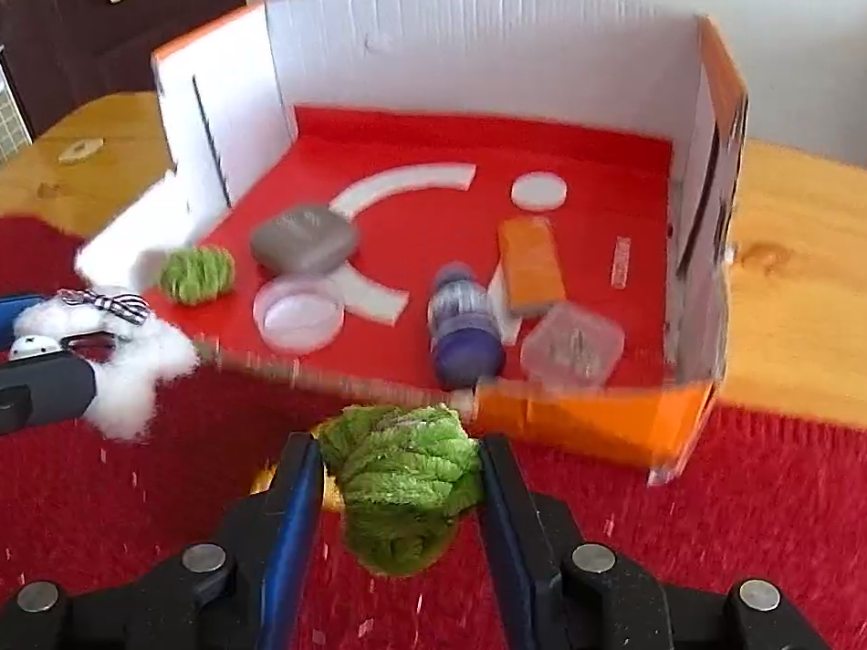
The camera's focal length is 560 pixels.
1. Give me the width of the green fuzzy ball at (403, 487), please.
1.1 inches
